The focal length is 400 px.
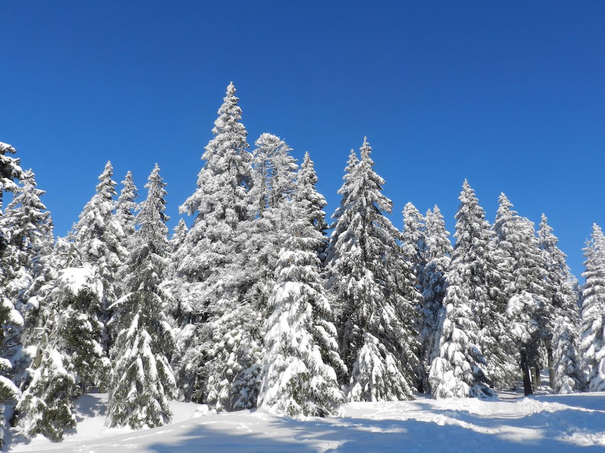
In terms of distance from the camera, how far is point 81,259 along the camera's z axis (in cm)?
2284

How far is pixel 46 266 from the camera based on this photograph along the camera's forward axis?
27.6 metres

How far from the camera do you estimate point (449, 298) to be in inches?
1103

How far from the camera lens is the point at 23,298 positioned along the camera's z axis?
25.1 m

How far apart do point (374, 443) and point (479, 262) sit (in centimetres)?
2638

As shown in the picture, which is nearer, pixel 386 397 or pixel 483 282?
pixel 386 397

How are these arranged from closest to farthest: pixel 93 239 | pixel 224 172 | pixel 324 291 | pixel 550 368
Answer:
pixel 324 291, pixel 93 239, pixel 224 172, pixel 550 368

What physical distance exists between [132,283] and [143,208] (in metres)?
4.16

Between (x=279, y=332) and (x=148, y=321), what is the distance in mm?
8426

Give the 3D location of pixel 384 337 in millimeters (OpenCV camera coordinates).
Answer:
(4984, 6747, 24609)

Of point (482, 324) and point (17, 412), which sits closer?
point (17, 412)

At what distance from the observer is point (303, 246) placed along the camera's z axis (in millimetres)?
19406

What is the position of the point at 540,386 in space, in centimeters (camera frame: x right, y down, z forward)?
(2668, 1795, 4522)

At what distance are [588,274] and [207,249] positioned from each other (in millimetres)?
33316

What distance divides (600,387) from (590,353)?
9.10 ft

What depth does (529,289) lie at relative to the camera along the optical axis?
35.5 m

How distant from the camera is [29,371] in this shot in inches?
822

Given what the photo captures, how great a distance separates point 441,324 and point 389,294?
18.1ft

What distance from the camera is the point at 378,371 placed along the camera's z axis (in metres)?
22.2

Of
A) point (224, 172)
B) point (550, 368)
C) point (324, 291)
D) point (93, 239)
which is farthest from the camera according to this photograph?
point (550, 368)

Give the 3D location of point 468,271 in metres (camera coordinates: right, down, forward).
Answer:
(13.44, 3.65, 32.66)

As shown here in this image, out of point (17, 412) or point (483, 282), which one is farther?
point (483, 282)

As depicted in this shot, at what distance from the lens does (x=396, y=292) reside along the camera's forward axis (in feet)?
86.4
